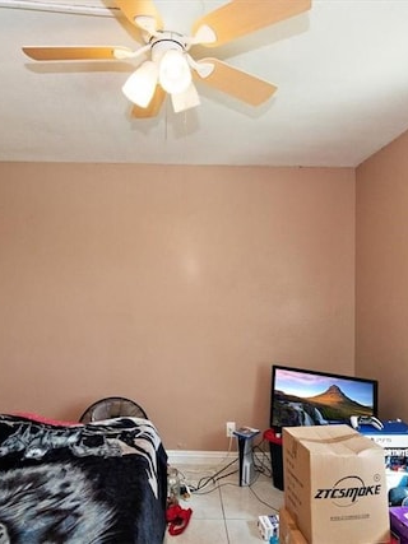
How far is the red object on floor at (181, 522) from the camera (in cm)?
236.9
